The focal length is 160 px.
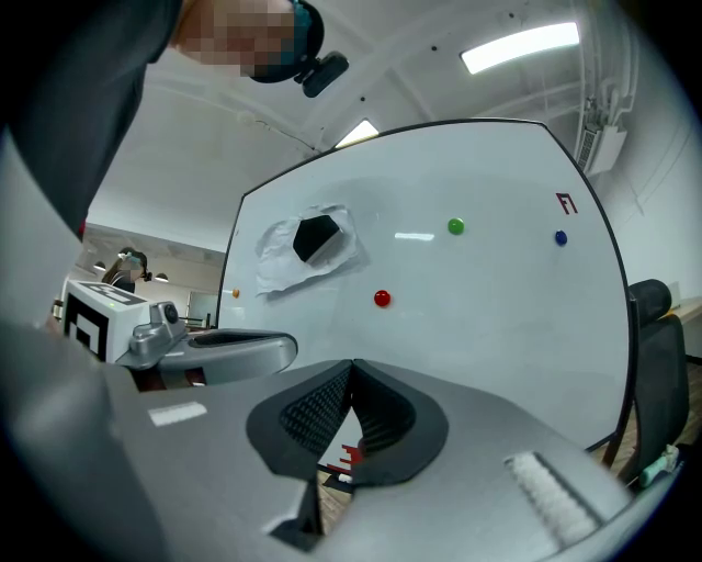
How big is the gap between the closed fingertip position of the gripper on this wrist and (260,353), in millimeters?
61

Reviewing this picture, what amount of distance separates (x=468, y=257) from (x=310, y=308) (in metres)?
0.331

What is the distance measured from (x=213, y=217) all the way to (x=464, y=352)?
358.4 cm

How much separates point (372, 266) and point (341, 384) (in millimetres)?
260

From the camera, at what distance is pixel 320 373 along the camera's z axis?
75 millimetres

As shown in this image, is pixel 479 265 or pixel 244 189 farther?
pixel 244 189

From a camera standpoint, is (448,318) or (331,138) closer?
(448,318)

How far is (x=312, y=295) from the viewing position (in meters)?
0.360

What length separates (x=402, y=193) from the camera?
338 mm

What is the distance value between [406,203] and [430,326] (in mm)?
252

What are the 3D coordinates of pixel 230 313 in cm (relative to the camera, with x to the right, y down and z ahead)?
(-40.3, 11.8, 46.8)

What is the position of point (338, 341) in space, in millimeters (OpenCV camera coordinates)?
(-28, 126, 312)

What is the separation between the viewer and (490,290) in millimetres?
234

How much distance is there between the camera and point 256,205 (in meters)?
0.555

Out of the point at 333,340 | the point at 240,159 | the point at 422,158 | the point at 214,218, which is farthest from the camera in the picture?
the point at 214,218

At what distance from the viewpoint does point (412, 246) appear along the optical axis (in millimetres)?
303

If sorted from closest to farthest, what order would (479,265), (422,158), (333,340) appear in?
(479,265) < (333,340) < (422,158)

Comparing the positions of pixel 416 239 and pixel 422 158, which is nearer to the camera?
pixel 416 239

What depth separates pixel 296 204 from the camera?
18.02 inches

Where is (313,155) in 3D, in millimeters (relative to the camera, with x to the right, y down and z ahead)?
(-493, -1523, 1753)

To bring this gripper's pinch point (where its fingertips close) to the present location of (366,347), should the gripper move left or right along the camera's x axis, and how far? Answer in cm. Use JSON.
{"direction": "right", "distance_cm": 3.3}

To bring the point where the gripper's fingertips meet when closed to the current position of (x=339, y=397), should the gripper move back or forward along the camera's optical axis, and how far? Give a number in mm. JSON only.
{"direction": "back", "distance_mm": 27}

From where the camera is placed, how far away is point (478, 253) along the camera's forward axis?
255 mm

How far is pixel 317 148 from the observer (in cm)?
204.7

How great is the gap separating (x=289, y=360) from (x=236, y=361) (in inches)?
1.69

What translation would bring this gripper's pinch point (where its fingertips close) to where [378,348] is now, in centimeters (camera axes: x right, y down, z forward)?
(5.4, 7.4, 17.4)

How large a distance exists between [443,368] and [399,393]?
0.241 m
